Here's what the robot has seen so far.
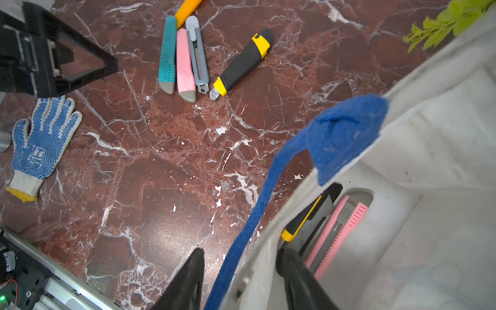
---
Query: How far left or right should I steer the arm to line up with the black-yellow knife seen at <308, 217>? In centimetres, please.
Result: For the black-yellow knife seen at <308, 217>: 10 cm to the right.
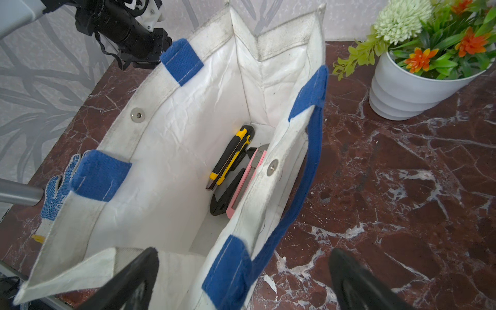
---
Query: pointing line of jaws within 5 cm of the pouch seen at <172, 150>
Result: No.
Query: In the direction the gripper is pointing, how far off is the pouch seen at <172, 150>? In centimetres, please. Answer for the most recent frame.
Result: 15 cm forward.
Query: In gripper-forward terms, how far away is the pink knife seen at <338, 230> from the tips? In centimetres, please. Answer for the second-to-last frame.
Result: That'd be 13 cm.
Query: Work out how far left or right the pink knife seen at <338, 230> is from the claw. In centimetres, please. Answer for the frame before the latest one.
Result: Looks like 14 cm to the right.
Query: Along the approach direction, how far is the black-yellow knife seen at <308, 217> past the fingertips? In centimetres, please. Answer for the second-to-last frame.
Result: 13 cm along the approach axis.
